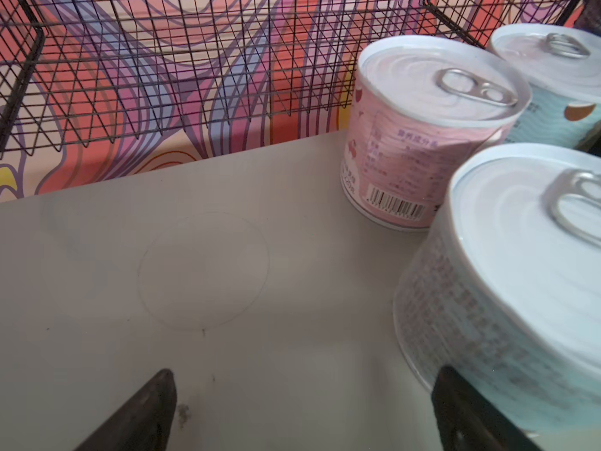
<question>Tell me the distance between the camera and the point at x=145, y=205.</question>
<answer>Somewhere near 15.9 cm.</answer>
<question>Need to know the nearer one: the point at x=349, y=142 or the point at x=177, y=379.</question>
<answer>Going with the point at x=177, y=379.</answer>
<question>How far from the pink can at pixel x=421, y=133 is the point at x=177, y=379?</question>
<answer>About 13.0 cm, straight-line.</answer>
<question>Tell me if the point at x=400, y=175 is nearer to the camera than 9 cm. (yes/no)</question>
<answer>No</answer>
<question>I need to know which is nearer the camera, the point at x=431, y=363 or the point at x=19, y=308.</question>
<answer>The point at x=431, y=363.</answer>
<question>How far into the scene is the pink can at pixel x=421, y=133, counting from the camera?</question>
<answer>Roughly 11.5 cm.</answer>
<question>What distance separates the point at x=290, y=50 from the point at x=431, y=363?</question>
<answer>That's roughly 34.9 cm.</answer>
